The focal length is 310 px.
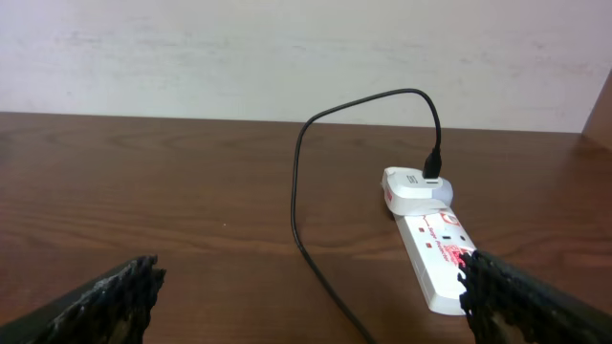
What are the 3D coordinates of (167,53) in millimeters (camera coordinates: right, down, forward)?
(-244, -210, 556)

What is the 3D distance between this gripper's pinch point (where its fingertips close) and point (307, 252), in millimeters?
230

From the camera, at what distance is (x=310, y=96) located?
0.595m

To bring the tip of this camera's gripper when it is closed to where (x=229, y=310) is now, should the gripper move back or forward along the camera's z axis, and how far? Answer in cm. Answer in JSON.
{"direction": "forward", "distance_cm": 16.9}

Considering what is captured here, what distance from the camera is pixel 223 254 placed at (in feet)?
1.039

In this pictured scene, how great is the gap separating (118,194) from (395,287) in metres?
0.354

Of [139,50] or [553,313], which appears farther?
[139,50]

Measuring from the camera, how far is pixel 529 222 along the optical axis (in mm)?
378

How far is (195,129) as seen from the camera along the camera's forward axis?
0.576 metres

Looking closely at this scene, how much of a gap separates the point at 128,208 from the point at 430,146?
47.2cm

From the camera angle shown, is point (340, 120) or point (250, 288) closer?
point (250, 288)

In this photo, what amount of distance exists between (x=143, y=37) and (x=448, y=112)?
586 millimetres

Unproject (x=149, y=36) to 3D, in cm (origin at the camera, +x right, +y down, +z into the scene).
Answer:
(-27.0, -23.5, 54.2)

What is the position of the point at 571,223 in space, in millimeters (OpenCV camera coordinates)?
(331, 65, 379)

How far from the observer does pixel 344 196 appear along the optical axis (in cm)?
40.8

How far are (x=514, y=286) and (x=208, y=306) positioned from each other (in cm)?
25.1

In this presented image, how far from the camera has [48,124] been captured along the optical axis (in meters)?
0.578

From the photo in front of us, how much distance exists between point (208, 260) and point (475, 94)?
0.563 m

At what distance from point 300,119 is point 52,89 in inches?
18.97

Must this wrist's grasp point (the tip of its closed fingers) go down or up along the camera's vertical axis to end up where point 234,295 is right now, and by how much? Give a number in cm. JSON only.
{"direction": "down", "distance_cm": 7.7}

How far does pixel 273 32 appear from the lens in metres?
0.537

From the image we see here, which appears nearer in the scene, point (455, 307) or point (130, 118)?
point (455, 307)

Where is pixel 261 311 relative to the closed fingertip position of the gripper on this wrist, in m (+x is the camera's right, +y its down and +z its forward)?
(-0.035, 0.085, 0.169)

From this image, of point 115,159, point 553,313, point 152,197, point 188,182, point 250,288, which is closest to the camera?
point 553,313

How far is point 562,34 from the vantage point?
0.536 m

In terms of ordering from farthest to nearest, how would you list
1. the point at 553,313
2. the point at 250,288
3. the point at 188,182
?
the point at 188,182 > the point at 250,288 > the point at 553,313

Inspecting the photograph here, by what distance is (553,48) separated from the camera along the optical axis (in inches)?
21.56
